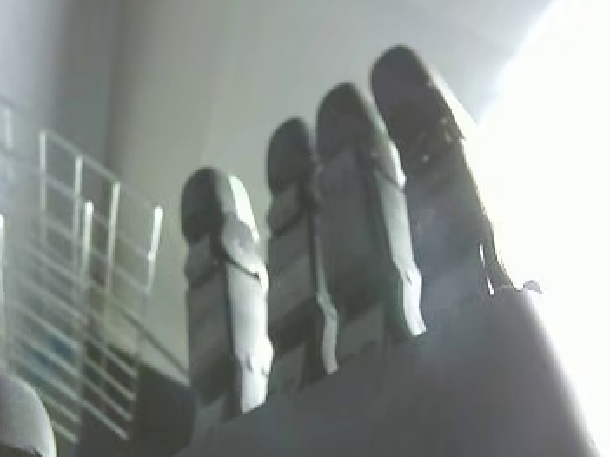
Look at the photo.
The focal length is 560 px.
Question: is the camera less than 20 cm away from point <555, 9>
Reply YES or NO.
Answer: NO

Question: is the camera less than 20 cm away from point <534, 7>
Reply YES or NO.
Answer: NO

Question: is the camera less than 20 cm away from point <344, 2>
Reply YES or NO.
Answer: NO

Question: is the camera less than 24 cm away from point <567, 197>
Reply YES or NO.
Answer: NO

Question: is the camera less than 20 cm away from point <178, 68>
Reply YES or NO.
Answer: NO

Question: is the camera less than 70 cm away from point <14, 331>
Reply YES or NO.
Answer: YES

